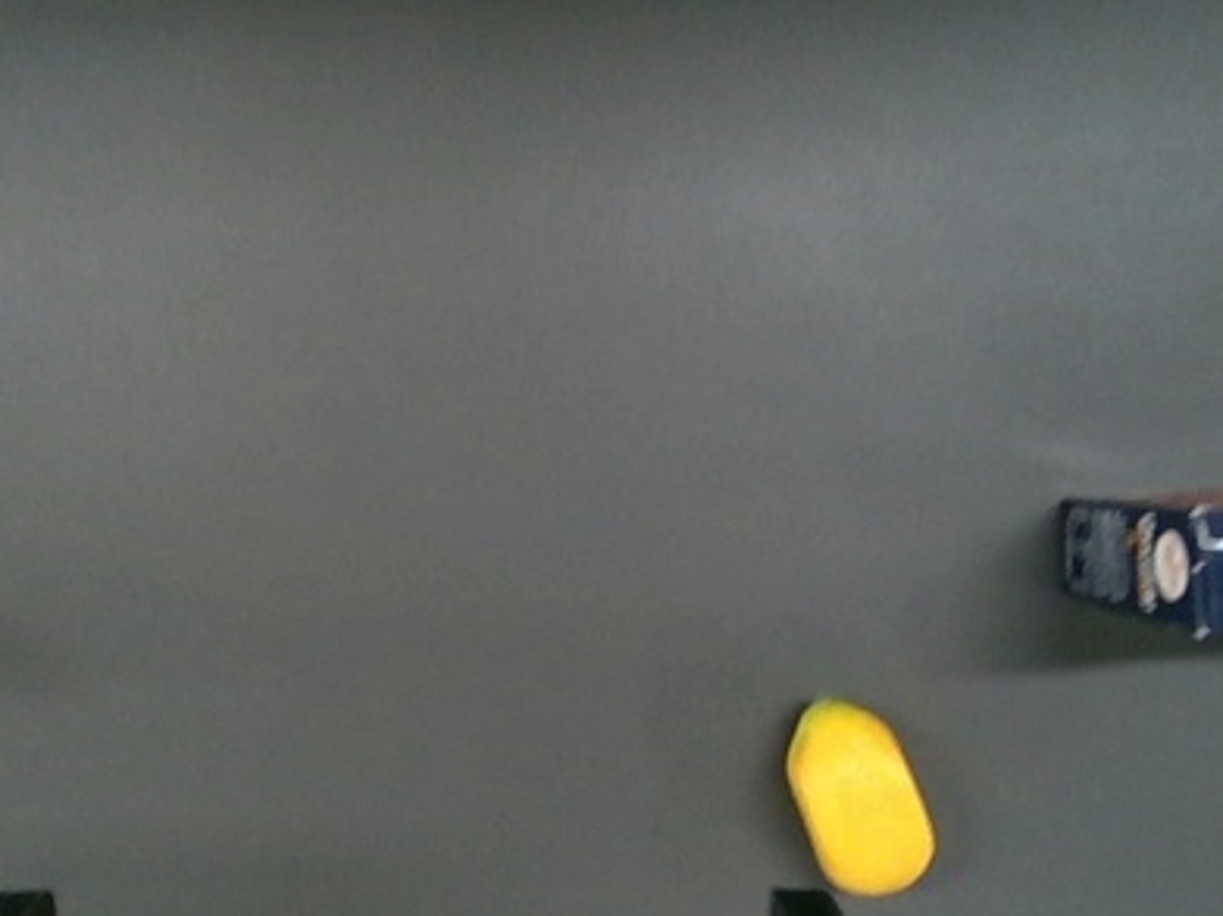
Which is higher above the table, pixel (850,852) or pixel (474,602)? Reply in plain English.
Pixel (850,852) is higher.
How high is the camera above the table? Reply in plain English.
It's 0.546 metres up.
